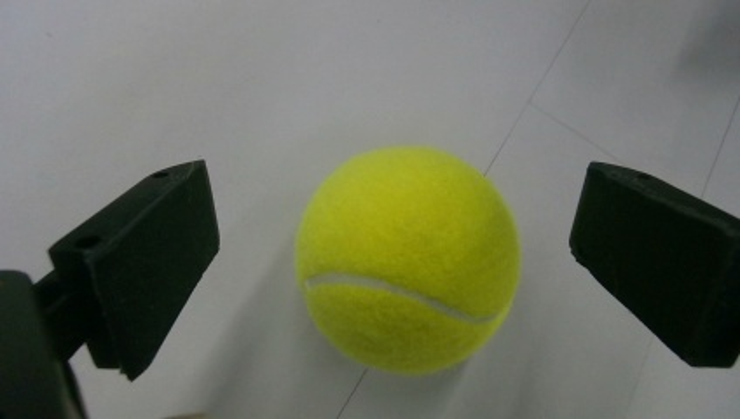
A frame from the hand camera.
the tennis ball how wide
60mm
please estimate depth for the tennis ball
86mm
